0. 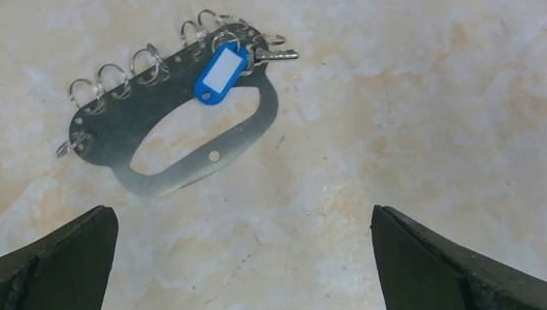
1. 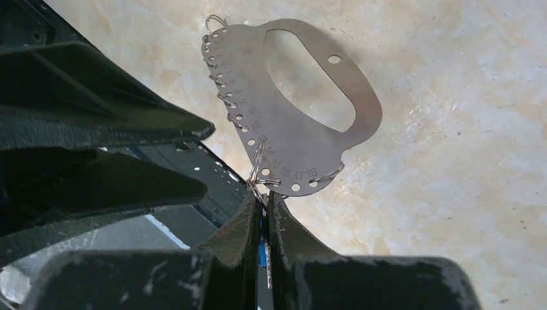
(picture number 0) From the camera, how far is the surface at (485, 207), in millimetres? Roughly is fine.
339 millimetres

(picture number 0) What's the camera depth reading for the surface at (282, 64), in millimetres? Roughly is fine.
323 millimetres

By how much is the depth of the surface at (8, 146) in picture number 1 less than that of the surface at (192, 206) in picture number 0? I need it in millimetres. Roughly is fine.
201 millimetres

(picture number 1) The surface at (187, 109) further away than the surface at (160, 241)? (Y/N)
N

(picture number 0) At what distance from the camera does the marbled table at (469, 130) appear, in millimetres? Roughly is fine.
346 millimetres

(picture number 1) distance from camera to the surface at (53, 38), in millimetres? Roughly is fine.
273 millimetres

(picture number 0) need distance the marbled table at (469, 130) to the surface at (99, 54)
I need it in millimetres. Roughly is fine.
276 millimetres

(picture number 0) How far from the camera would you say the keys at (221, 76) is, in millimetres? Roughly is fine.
306 millimetres

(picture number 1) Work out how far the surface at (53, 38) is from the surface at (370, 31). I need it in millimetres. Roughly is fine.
298 millimetres

